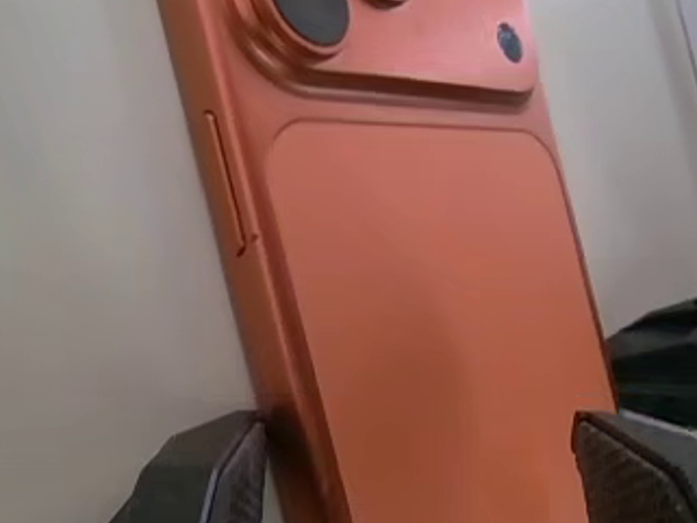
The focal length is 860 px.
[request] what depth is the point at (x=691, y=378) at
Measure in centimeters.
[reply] 15.0
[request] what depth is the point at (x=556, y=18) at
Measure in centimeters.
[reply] 19.3
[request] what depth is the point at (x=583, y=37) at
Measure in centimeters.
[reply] 20.1
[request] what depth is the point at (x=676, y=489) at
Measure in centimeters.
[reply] 7.4
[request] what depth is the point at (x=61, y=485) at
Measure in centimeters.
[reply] 8.6
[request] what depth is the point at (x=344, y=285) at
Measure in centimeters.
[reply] 10.8
